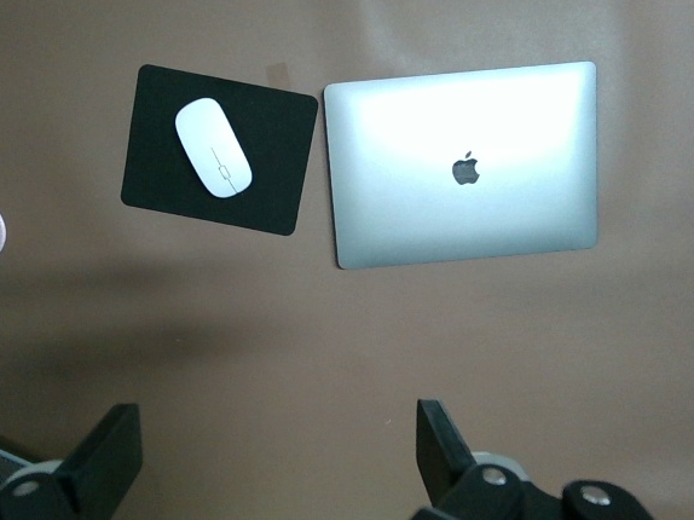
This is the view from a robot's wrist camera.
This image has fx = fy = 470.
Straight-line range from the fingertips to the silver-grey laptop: 431 mm.
